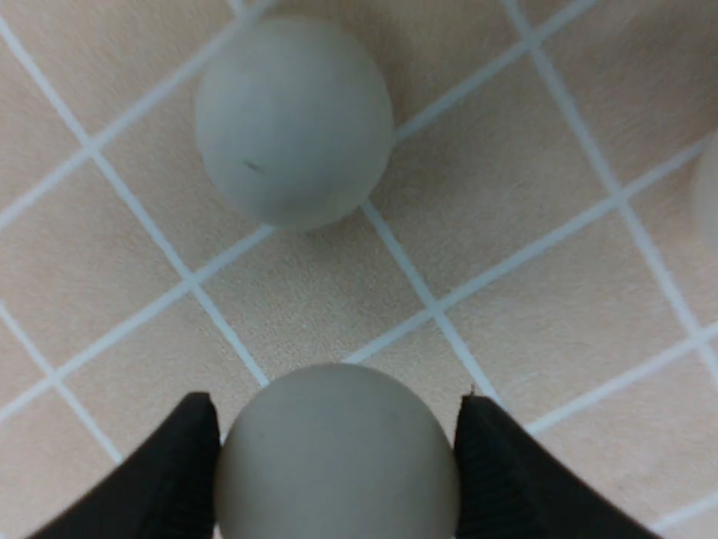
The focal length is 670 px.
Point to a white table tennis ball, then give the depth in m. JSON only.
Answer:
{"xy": [334, 450], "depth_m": 0.096}

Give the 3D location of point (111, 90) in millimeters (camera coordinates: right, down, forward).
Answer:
(-57, -41, 153)

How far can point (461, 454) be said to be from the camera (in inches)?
4.40

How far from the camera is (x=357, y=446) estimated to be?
0.316 feet

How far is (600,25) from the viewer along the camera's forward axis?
145 millimetres

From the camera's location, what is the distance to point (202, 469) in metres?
0.10

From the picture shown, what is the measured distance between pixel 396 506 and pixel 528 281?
0.08 metres

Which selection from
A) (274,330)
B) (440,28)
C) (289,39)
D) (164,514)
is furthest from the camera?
(274,330)

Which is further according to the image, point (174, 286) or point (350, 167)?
point (174, 286)

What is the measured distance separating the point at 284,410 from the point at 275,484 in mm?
12

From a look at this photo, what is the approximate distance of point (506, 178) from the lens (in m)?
0.15

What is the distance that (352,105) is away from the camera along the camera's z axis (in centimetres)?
12.3

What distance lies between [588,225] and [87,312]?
0.403ft

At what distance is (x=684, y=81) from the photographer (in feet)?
0.48

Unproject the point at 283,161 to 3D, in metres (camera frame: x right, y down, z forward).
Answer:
(-0.014, -0.019, 0.121)

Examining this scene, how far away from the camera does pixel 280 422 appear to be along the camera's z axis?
10.0 cm

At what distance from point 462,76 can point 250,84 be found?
0.05 metres

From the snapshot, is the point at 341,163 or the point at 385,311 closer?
the point at 341,163

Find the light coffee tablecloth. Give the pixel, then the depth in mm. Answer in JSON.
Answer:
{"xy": [28, 246], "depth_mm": 164}
